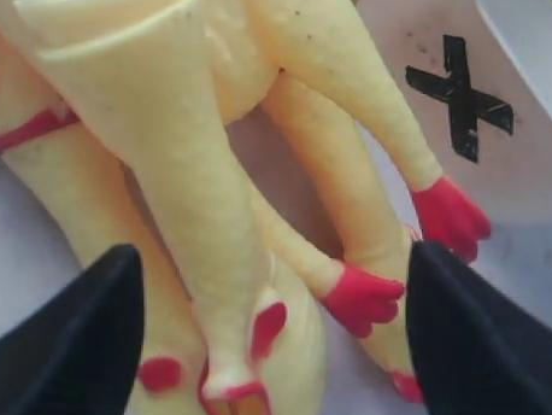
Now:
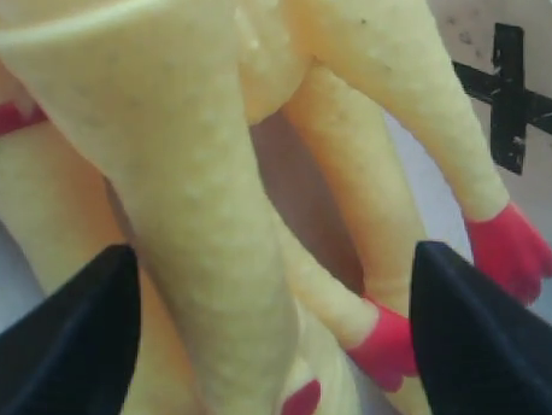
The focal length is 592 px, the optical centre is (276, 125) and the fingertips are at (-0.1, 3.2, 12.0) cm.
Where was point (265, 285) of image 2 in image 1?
[235, 226]
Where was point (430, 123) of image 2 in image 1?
[370, 113]
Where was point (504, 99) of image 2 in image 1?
[457, 98]
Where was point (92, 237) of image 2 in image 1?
[113, 212]
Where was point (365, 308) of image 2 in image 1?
[332, 264]
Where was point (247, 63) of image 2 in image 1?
[222, 70]
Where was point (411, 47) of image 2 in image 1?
[349, 55]
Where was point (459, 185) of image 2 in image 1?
[400, 162]
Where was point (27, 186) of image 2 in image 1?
[63, 174]
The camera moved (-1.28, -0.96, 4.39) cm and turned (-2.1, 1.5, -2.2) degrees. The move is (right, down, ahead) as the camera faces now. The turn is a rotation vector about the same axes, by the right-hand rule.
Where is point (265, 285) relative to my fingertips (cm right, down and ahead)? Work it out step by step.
Same point in image 1: (235, 226)
Lens distortion: small
With the camera's turn undone = (235, 226) rotated by (2.1, -1.5, 2.2) degrees = (216, 202)
Shift in y = 202 - 285 = -83 px
Pixels from centre = 202 - 125 = 77 px
Depth = (focal length * move down - pixels from centre * move ahead) / shift = (592 * (-0.96) - 77 * 4.39) / (-83) = (-568.32 - 338.03) / (-83) = -906.35 / (-83) = 10.9 cm
Right of the camera = (x - centre x) * depth / focal length = (265 - 276) * 10.9 / 592 = -0.2 cm
Down from the camera = (y - centre y) * depth / focal length = (285 - 125) * 10.9 / 592 = 2.9 cm
From the fingertips = (right, down, depth) - fingertips = (-0.2, 2.9, 10.9) - (-0.1, 3.2, 12.0) = (-0.1, -0.3, -1.1) cm
Would closing now pinch that exact spot? yes
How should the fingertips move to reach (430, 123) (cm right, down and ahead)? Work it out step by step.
Same point in image 1: (370, 113)
Lens distortion: small
With the camera's turn undone = (370, 113) rotated by (2.1, -1.5, 2.2) degrees = (355, 95)
Shift in x = 355 - 430 = -75 px
Pixels from centre = 355 - 276 = 79 px
Depth = (focal length * move right - pixels from centre * move ahead) / shift = (592 * (-1.28) - 79 * 4.39) / (-75) = (-757.76 - 346.81) / (-75) = -1104.57 / (-75) = 14.7 cm
Right of the camera = (x - centre x) * depth / focal length = (430 - 276) * 14.7 / 592 = 3.8 cm
Down from the camera = (y - centre y) * depth / focal length = (123 - 125) * 14.7 / 592 = 0.0 cm
From the fingertips = (right, down, depth) - fingertips = (3.8, 0.0, 14.7) - (-0.1, 3.2, 12.0) = (3.9, -3.2, 2.7) cm
Would closing now pinch that exact spot? no
